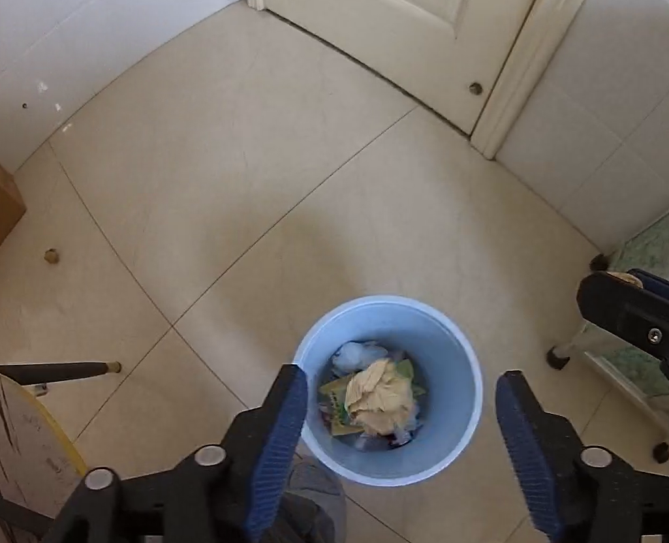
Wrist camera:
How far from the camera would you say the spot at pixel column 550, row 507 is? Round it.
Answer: 0.07 metres.
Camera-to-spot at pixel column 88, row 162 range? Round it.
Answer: 0.92 metres.
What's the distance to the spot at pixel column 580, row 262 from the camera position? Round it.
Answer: 0.86 metres.
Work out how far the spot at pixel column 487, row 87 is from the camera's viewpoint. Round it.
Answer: 0.79 metres.
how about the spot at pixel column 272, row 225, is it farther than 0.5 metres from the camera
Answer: Yes.
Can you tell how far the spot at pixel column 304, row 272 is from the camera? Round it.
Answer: 0.84 metres.
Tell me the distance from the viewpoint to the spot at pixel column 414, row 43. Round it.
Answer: 0.85 metres.
